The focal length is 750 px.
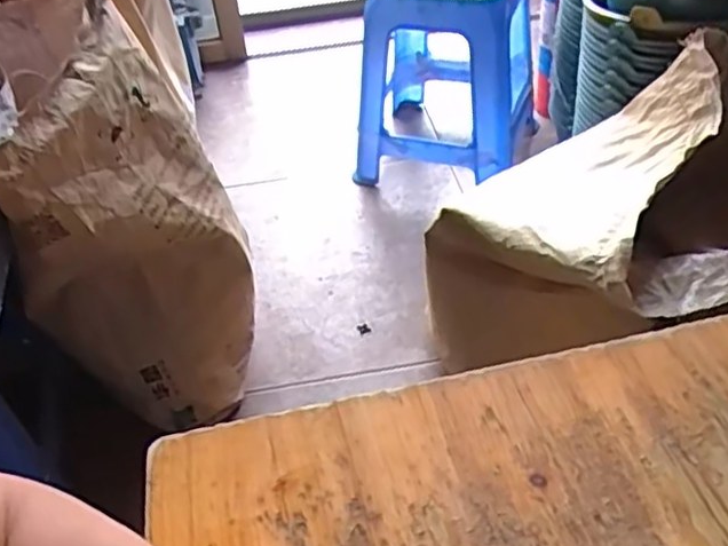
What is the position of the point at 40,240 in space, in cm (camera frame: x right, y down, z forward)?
(-38.7, -3.8, 89.3)

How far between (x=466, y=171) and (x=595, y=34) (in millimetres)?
452

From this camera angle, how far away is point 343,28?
208.7 centimetres

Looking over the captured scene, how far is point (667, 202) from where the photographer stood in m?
1.03

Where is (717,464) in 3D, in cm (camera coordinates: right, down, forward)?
(15.4, 8.4, 33.5)

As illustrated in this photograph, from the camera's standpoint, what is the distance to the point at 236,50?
218.4cm

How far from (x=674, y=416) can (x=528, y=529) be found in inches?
3.63

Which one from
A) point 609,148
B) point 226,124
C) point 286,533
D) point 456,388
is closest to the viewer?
point 286,533

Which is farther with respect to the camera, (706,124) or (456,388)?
(706,124)

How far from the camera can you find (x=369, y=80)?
1.62 metres

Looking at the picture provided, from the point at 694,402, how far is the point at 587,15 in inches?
39.76

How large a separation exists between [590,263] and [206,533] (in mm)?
630

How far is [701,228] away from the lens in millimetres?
1010

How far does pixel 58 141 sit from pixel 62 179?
4.7 centimetres

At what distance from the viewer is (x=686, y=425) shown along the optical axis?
35.0 centimetres

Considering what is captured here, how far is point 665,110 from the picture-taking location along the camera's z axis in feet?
3.43

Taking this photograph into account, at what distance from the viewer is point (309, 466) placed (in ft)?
1.14

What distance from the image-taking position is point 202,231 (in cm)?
109.3

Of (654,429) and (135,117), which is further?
(135,117)

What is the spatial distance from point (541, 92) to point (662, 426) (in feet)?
5.15

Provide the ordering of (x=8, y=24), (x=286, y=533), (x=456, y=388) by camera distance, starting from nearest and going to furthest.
(x=286, y=533) < (x=456, y=388) < (x=8, y=24)

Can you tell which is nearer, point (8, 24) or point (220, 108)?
point (8, 24)

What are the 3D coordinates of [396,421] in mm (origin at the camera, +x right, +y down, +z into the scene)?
(16, 71, 364)
